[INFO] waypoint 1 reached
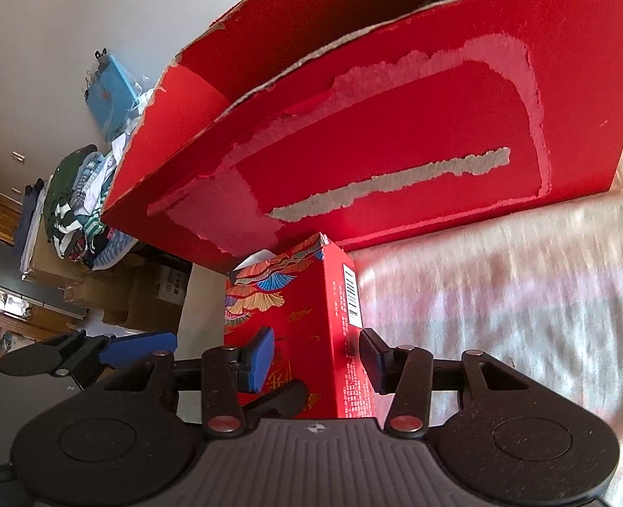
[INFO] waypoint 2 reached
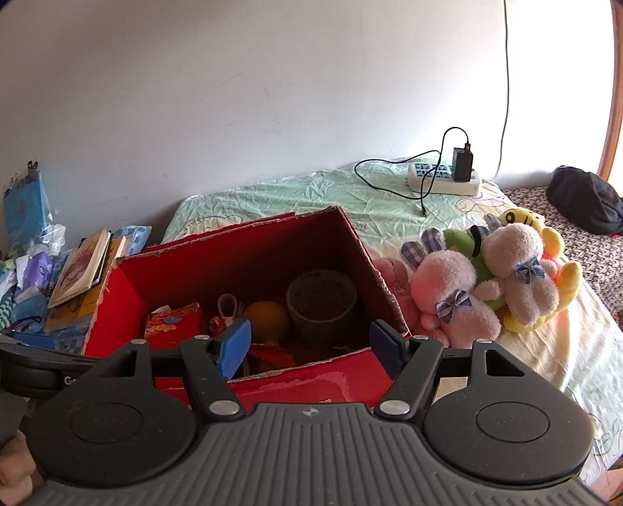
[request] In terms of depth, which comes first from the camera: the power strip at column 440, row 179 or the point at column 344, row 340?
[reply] point at column 344, row 340
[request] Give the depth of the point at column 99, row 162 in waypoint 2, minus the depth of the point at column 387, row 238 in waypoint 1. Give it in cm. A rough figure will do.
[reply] 41
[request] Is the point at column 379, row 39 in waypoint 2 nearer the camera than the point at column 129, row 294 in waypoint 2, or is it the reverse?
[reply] point at column 129, row 294 in waypoint 2
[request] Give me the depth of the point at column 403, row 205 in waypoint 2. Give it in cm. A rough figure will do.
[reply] 57
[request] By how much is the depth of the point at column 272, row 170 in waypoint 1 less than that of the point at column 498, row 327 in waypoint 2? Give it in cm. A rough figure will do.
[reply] 14
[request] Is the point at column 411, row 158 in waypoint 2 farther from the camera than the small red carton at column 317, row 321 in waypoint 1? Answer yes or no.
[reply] yes
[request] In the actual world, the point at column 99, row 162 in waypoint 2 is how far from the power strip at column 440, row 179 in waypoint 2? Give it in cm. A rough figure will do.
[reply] 85
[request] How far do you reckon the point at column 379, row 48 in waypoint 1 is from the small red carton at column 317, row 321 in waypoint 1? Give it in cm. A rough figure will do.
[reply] 12
